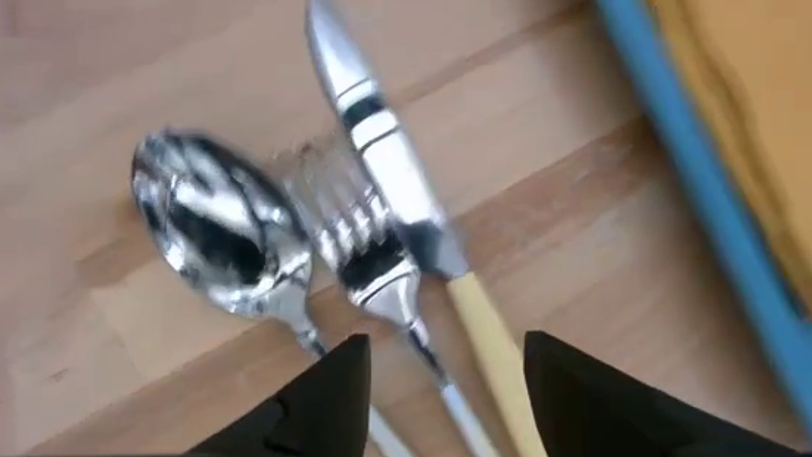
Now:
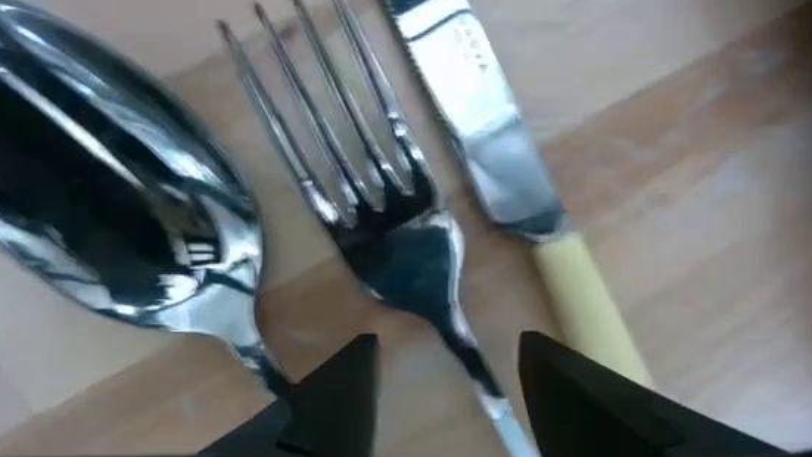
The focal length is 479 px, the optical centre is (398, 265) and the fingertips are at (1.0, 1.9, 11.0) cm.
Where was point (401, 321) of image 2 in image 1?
[380, 325]
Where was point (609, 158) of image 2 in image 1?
[515, 217]
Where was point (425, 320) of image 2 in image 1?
[395, 326]
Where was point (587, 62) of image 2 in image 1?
[495, 158]
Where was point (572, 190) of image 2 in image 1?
[492, 238]
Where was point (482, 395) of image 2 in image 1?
[437, 381]
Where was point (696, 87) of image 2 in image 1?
[571, 170]
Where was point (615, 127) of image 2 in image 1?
[518, 197]
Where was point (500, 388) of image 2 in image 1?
[447, 377]
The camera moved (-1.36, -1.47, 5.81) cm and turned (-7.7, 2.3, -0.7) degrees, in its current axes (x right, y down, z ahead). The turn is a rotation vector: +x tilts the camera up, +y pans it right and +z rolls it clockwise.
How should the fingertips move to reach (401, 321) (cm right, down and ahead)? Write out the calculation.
In image 1: (380, 325)
Lens distortion: small
Without the rotation = (380, 325) rotated by (7.7, -2.3, 0.7) degrees = (361, 260)
Parallax in y = 260 - 321 = -61 px
Pixels from centre = 260 - 265 = -5 px
Depth = (focal length · move down - pixels from centre · move ahead) / parallax = (479 · (-1.47) - (-5) · 5.81) / (-61) = (-704.13 - (-29.05)) / (-61) = -675.08 / (-61) = 11.1 cm
Right of the camera = (x - centre x) · depth / focal length = (401 - 398) · 11.1 / 479 = 0.1 cm
Down from the camera = (y - centre y) · depth / focal length = (321 - 265) · 11.1 / 479 = 1.3 cm
From the fingertips = (right, down, depth) - fingertips = (0.1, 1.3, 11.1) - (1.0, 1.9, 11.0) = (-0.9, -0.6, 0.1) cm
Between the fingers? yes
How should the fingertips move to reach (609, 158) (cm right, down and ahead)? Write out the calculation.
In image 1: (515, 217)
Lens distortion: small
Without the rotation = (515, 217) rotated by (7.7, -2.3, 0.7) degrees = (498, 153)
Parallax in x = 498 - 609 = -111 px
Pixels from centre = 498 - 398 = 100 px
Depth = (focal length · move right - pixels from centre · move ahead) / parallax = (479 · (-1.36) - 100 · 5.81) / (-111) = (-651.44 - 581) / (-111) = -1232.44 / (-111) = 11.1 cm
Right of the camera = (x - centre x) · depth / focal length = (609 - 398) · 11.1 / 479 = 4.9 cm
Down from the camera = (y - centre y) · depth / focal length = (158 - 265) · 11.1 / 479 = -2.5 cm
From the fingertips = (right, down, depth) - fingertips = (4.9, -2.5, 11.1) - (1.0, 1.9, 11.0) = (3.9, -4.4, 0.1) cm
Between the fingers? no
